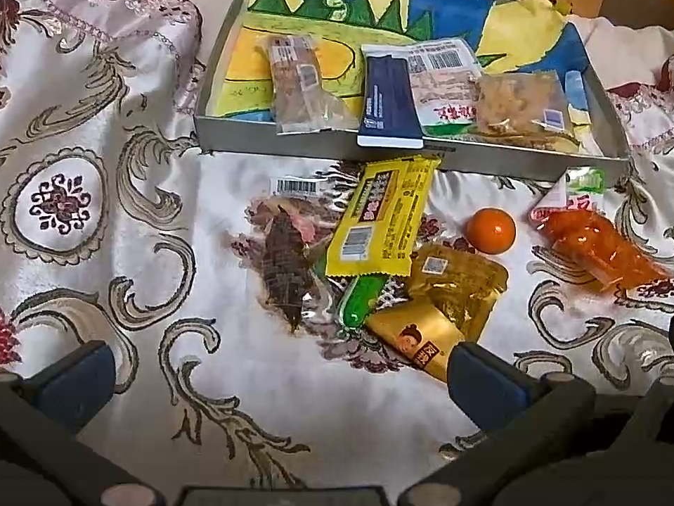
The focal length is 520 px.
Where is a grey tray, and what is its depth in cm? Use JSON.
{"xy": [405, 153], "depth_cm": 36.6}
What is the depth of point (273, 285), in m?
0.297
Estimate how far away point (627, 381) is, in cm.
20.9
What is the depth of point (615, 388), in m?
0.206
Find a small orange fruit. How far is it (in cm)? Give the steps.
Pixel: (489, 229)
Opposite edges: (490, 207), (490, 255)
Span in the image = 255 - 207 = 48 px
Real span ≈ 3.2 cm
Depth = focal length · real span / span in the image = 520 · 3.2 / 48 = 34.7 cm
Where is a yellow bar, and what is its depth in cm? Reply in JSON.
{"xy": [381, 219], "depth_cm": 31.4}
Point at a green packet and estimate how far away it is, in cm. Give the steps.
Pixel: (360, 302)
Opposite edges: (344, 328), (372, 274)
Span in the image = √((372 - 344)² + (328 - 274)²) = 61 px
Real span ≈ 3.5 cm
Depth = focal length · real span / span in the image = 520 · 3.5 / 61 = 29.8 cm
